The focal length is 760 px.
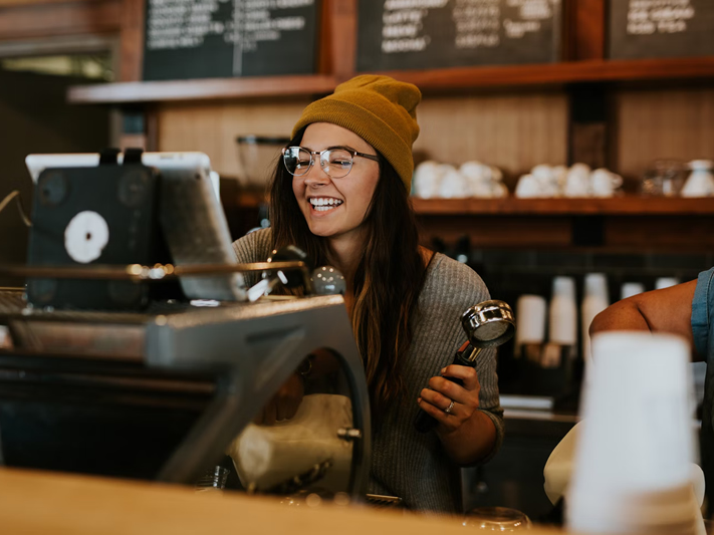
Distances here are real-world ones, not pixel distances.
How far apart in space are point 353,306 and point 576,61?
65.1 inches

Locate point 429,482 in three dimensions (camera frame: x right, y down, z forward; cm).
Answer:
(14, 41, 146)

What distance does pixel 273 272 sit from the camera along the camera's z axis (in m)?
0.97

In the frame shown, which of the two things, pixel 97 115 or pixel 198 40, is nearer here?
pixel 198 40

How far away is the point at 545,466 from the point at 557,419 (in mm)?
1310

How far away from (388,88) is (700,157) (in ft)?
5.33

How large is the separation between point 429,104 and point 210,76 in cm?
90

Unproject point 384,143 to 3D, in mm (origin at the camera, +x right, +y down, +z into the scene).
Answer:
(56, -257, 1575)

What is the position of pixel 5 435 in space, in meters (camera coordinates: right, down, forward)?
(-0.37, 0.18, 0.80)

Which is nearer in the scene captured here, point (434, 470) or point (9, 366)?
point (9, 366)

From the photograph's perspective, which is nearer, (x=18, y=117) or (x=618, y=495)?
(x=618, y=495)

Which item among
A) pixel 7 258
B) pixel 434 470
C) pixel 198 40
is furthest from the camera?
pixel 7 258

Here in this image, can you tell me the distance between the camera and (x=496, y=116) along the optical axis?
2912 millimetres

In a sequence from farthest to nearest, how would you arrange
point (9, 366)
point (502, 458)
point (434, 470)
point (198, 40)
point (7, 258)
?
point (7, 258), point (198, 40), point (502, 458), point (434, 470), point (9, 366)

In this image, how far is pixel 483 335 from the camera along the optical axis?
44.5 inches

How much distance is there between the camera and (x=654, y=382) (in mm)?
546

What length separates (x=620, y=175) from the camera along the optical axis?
2799 mm

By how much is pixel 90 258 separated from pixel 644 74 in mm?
2185

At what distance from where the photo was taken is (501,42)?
9.15 feet

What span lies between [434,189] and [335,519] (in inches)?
90.1

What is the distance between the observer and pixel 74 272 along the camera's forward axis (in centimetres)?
67

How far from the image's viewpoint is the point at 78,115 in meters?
4.32

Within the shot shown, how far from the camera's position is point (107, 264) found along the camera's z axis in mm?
855
